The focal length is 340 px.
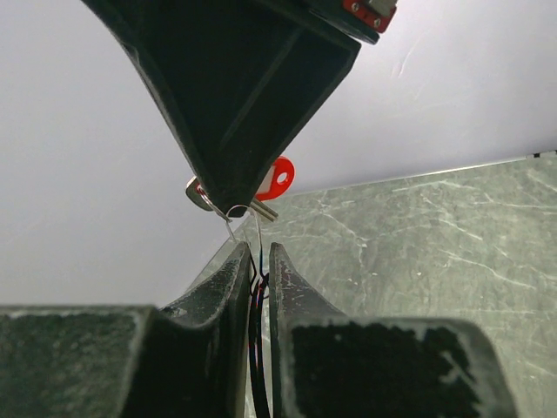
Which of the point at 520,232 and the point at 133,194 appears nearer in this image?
the point at 520,232

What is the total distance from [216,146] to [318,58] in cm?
4.4

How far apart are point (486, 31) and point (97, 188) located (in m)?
0.723

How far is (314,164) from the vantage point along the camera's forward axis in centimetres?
86.3

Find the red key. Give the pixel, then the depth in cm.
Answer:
(277, 178), 16.3 cm

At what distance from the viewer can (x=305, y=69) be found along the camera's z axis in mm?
109

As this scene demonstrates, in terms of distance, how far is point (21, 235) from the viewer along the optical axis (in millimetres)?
560

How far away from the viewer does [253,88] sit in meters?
0.109

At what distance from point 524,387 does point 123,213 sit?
680 millimetres

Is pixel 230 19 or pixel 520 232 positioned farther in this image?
pixel 520 232

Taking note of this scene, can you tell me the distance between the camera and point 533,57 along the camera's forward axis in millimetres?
516

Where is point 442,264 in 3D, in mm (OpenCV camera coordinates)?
(230, 74, 472)

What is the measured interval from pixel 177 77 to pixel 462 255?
47.7 centimetres

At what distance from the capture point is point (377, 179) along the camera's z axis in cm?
80.3

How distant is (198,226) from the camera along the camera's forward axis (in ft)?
2.715

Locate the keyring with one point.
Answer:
[211,204]

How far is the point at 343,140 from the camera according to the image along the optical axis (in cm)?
77.5

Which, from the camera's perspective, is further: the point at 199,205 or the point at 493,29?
the point at 493,29

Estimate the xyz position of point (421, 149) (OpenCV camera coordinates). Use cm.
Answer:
(29.7, -12.8, 69.9)
